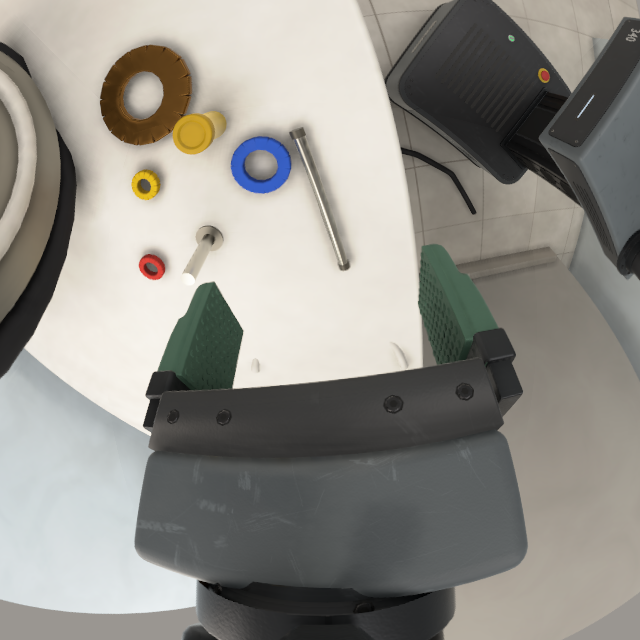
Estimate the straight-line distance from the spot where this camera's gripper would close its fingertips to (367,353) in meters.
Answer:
0.377

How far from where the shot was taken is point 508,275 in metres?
1.130

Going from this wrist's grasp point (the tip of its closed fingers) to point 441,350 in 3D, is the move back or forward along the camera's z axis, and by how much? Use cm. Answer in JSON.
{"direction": "back", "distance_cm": 2.8}

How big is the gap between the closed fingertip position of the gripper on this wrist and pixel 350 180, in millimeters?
189

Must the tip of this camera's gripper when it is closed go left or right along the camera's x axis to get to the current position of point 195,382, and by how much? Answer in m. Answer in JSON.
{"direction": "left", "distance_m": 0.048}

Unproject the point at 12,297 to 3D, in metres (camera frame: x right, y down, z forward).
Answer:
(-0.274, -0.020, 0.134)

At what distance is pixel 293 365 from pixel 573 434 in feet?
3.197

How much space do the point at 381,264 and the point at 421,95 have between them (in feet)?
1.856

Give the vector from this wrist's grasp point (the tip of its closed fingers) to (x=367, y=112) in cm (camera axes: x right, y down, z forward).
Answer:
(4.4, -18.3, 7.6)

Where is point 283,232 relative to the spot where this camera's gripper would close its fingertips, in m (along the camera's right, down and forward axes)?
(-0.043, -0.089, 0.179)

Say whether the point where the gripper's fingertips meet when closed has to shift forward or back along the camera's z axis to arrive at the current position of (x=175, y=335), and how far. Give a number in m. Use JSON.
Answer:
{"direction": "back", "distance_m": 0.028}

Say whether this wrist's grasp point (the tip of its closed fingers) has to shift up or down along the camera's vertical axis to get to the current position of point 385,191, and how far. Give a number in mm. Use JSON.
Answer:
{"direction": "up", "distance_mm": 126}

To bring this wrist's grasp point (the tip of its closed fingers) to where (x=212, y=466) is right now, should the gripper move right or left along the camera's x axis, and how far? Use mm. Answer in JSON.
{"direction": "left", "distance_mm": 27}

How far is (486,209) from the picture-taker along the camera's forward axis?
99.6 cm

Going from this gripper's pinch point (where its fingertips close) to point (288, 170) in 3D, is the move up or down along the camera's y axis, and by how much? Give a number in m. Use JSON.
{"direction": "up", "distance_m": 0.132}

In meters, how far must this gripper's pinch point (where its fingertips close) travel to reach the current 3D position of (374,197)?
0.198

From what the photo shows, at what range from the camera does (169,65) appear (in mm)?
147

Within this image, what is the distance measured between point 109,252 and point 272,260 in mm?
248

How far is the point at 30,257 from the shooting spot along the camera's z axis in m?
0.155

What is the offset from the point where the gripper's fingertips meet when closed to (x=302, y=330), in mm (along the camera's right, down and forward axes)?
(-28, 30, 311)
